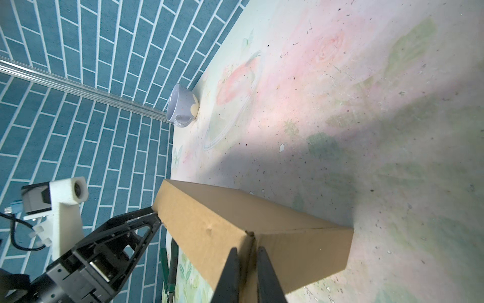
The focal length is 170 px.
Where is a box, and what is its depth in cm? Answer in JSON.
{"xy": [214, 219], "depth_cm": 12.1}
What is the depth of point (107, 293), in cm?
18.3
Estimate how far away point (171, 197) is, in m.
0.201
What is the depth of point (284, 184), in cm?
25.6
